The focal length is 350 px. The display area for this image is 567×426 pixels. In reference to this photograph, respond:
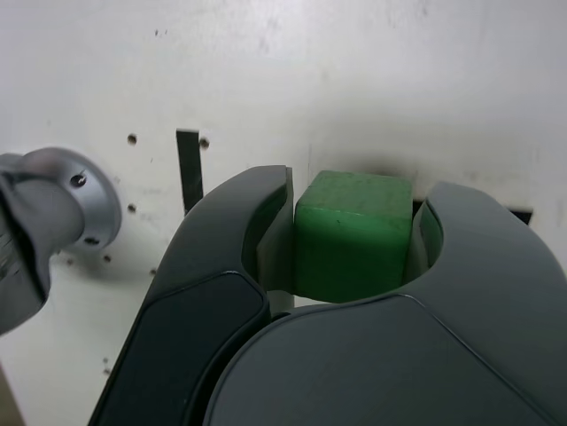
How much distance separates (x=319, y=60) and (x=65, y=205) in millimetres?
234

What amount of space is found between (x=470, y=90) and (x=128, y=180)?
0.911 ft

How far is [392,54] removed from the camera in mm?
225

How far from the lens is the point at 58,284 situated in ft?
1.24

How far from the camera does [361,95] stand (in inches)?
9.44

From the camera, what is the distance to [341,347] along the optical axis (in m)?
0.06

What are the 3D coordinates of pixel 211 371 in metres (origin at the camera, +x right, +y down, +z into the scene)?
(-0.012, 0.028, 0.061)

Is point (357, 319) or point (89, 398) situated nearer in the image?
point (357, 319)

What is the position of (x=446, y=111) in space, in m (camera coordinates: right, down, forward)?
(0.113, -0.069, 0.234)

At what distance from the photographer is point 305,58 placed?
0.24 meters

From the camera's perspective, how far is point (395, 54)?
225mm

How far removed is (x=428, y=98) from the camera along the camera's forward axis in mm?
233

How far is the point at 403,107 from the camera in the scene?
0.24 meters

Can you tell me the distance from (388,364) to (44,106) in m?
0.34

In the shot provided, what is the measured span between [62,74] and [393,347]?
32.3cm

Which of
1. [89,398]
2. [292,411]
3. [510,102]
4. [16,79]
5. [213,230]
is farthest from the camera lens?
[89,398]

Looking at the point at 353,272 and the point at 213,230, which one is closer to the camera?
the point at 213,230

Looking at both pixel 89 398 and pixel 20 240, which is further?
pixel 89 398

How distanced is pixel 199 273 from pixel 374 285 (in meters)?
0.06

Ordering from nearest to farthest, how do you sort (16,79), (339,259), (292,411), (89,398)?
(292,411) → (339,259) → (16,79) → (89,398)

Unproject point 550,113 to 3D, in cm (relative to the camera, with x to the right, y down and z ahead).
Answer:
(17.5, -6.5, 22.2)

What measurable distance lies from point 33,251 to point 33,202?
0.130 ft

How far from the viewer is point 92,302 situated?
1.245 feet
